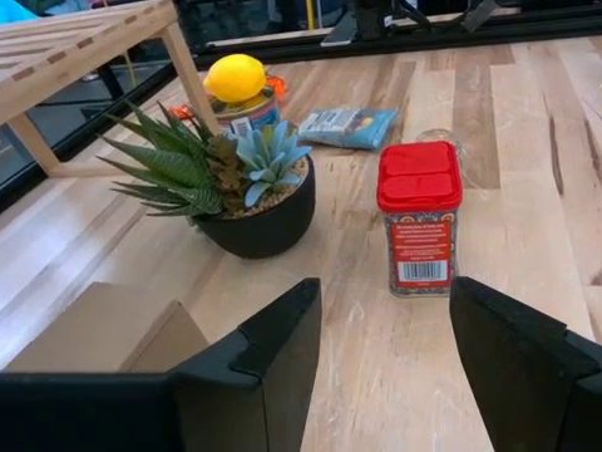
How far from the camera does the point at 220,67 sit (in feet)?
1.574

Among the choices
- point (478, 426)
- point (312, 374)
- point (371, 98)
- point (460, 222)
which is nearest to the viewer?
point (312, 374)

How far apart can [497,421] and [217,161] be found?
0.233m

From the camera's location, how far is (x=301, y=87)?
617mm

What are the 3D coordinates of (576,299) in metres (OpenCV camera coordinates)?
(0.173, 0.046, 0.238)

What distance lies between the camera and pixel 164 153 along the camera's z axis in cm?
28.6

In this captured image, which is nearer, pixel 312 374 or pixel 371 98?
pixel 312 374

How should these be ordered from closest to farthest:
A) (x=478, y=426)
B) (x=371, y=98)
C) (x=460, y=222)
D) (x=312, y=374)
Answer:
(x=312, y=374) → (x=478, y=426) → (x=460, y=222) → (x=371, y=98)

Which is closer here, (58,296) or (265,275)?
(265,275)

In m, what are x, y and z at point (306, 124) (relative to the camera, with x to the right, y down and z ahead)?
(0.008, -0.115, 0.467)

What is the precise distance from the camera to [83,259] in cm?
39.9

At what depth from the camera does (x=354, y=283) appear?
295 mm

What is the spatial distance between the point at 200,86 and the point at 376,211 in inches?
8.66

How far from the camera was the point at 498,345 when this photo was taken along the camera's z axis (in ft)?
0.243

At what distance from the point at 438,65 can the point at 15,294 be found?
0.570m

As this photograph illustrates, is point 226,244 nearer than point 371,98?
Yes

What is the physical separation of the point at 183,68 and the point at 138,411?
1.341ft

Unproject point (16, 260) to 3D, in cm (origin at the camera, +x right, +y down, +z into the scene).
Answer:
(-27.8, 3.4, 42.4)

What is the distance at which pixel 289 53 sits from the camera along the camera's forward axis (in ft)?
2.343

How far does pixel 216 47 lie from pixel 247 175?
64.8 cm

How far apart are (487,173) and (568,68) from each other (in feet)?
0.851

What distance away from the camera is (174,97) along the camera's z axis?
2.284 ft

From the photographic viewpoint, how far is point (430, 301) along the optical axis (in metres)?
0.265
